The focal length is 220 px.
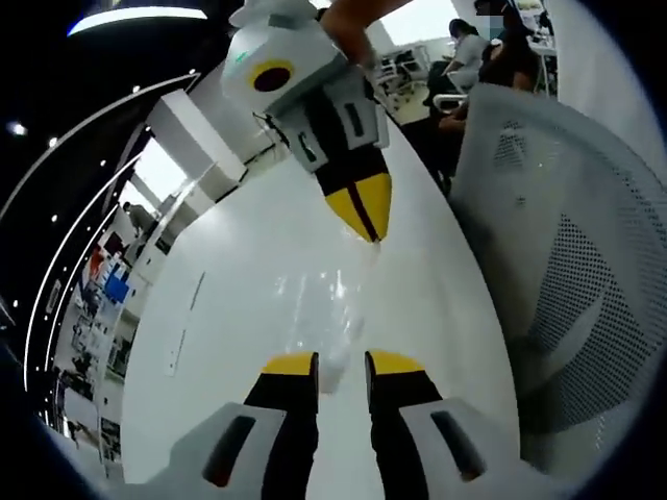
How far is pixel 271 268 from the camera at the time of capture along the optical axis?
0.372m

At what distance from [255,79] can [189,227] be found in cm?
114.2

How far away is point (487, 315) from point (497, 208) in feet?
0.364

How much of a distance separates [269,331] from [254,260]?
17.4 cm

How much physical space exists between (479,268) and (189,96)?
18.374 feet

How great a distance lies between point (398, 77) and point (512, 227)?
4.138 metres

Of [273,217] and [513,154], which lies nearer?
[513,154]

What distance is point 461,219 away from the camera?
0.865 feet

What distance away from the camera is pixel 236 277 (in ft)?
1.353

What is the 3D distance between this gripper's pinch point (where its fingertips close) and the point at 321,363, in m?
0.125

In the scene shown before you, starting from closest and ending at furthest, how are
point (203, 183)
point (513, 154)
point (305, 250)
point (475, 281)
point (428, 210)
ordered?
point (513, 154) < point (475, 281) < point (428, 210) < point (305, 250) < point (203, 183)

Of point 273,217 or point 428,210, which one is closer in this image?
point 428,210

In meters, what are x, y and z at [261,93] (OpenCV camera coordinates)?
(-0.048, -0.096, 0.103)

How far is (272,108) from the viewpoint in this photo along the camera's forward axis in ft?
0.426

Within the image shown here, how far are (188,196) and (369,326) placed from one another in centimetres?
359.0

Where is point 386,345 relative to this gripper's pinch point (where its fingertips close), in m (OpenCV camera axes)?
(0.049, 0.045, 0.081)

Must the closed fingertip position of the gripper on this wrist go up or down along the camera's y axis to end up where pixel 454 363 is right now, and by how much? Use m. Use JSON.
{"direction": "down", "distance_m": 0.050}

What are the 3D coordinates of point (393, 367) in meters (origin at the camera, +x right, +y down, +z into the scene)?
(0.024, 0.052, 0.086)

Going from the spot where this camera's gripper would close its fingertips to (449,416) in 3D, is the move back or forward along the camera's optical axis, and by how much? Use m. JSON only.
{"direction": "back", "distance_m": 0.075}

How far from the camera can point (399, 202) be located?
323mm

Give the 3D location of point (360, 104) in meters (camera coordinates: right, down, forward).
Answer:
(0.014, -0.099, 0.126)

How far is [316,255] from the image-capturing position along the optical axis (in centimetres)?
33.6

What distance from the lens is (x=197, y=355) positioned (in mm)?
326

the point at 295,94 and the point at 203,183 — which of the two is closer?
the point at 295,94

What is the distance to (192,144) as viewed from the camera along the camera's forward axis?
3268mm

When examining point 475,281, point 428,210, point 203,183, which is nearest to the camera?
point 475,281

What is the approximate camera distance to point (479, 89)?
15.1 centimetres
